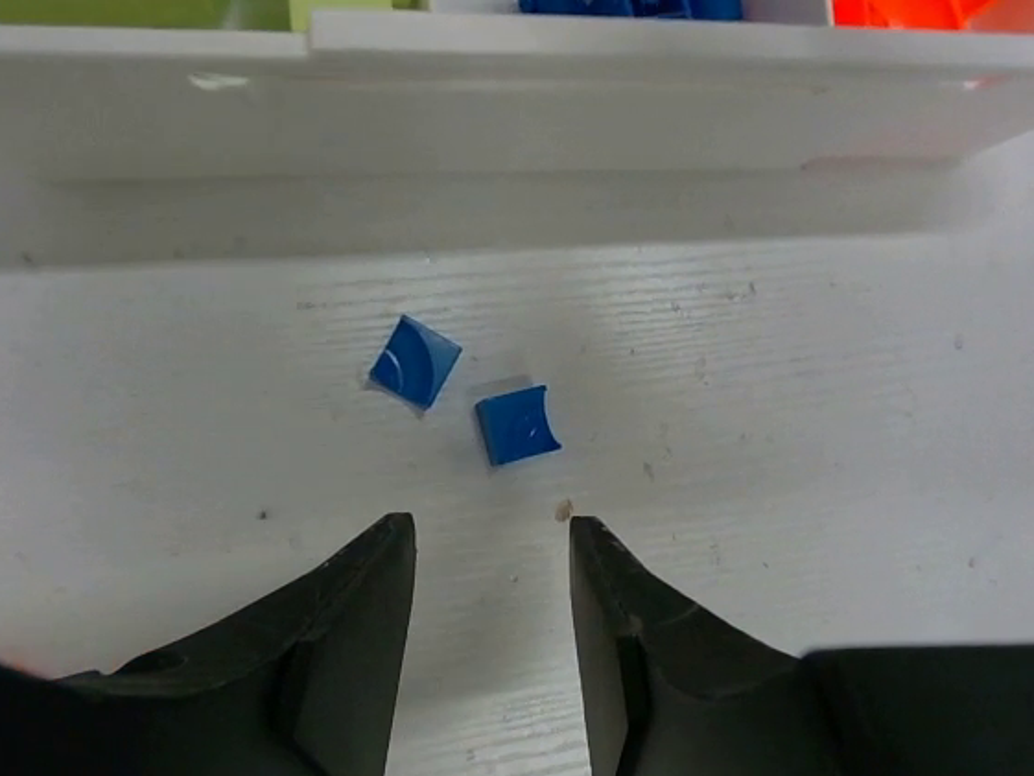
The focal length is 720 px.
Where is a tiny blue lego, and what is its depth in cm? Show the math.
Location: (417, 360)
Endpoints: (397, 396), (434, 330)
Size in pixels = √((434 − 397)² + (396 − 330)²) = 76 px
True size ≈ 1.8 cm
Distance = focal length × true size ÷ size in pixels = 720 × 1.8 ÷ 76 = 17.1 cm
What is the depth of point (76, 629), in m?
0.152
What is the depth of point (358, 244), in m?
0.170
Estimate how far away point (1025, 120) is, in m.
0.178
